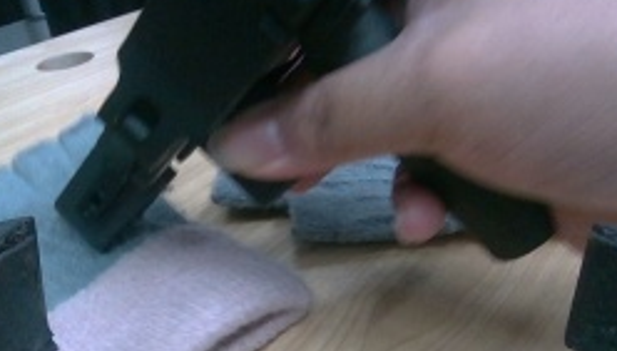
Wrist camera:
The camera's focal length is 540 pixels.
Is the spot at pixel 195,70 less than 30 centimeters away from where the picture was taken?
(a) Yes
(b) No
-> a
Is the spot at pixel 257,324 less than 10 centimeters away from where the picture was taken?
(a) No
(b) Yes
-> a
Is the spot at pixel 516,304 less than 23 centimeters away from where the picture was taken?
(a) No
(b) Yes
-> b
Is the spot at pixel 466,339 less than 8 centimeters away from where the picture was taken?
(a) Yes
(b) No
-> b
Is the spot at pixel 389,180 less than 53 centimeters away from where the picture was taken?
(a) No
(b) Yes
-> b
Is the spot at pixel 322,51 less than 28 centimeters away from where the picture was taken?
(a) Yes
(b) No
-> a
